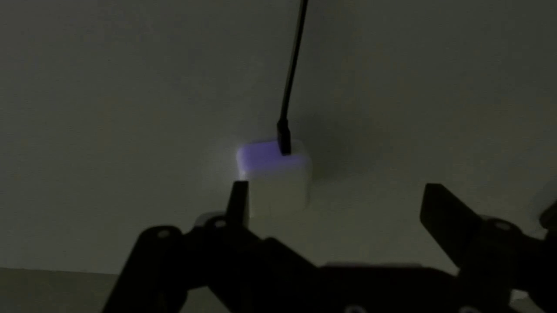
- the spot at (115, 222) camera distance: 232 mm.
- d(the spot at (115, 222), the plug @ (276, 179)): 126 mm.
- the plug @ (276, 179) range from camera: 196 mm.
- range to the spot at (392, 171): 250 mm.
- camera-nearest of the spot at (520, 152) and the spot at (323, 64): The spot at (323, 64).
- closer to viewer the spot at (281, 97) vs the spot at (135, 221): The spot at (281, 97).
